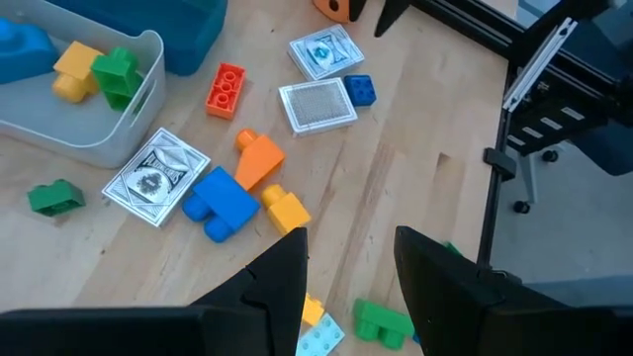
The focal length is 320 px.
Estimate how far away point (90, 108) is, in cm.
35.2
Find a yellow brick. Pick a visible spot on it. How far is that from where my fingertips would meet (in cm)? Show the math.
Where the fingertips would meet: pixel (348, 237), depth ≈ 11.0 cm
Yellow brick: pixel (313, 308), depth ≈ 32.7 cm
Ahead = object depth - fingertip depth = 32.7 - 11.0 = 21.7 cm
Right of the fingertips ≈ -1.6 cm
Down from the fingertips ≈ 11.0 cm
Distance = √(ahead² + right² + down²) = √(21.7² + (-1.6)² + 11.0²) = 24.4 cm
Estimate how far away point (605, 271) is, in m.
1.606
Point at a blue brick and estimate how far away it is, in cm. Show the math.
Location: (359, 85)
Edges: (355, 76), (365, 105)
Size in the image = √((365 - 355)² + (105 - 76)²) = 31 px
True size ≈ 4.3 cm
Distance from the camera = focal length × true size / size in the image = 320 × 4.3 / 31 = 44.4 cm
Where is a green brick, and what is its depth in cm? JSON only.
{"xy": [55, 198], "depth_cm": 29.2}
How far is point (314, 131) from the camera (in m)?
0.411
